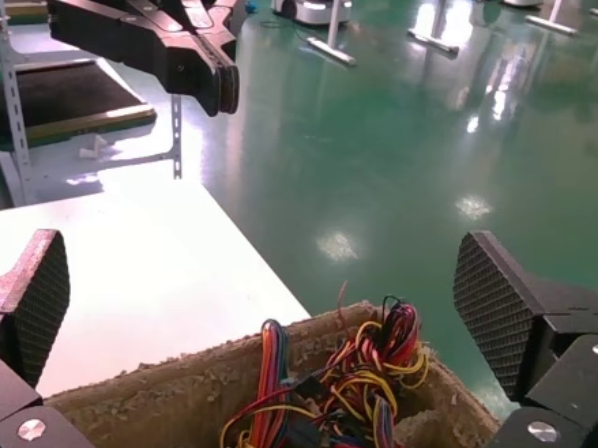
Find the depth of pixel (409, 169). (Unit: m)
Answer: Its depth is about 2.566 metres.
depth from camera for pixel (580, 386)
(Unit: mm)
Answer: Depth: 93 millimetres.
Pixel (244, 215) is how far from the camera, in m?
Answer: Somewhere near 2.157 metres.
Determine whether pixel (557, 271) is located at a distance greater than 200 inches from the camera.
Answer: no
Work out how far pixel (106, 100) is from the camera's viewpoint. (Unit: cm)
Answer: About 185.1 centimetres.
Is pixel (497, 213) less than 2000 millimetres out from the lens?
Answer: no
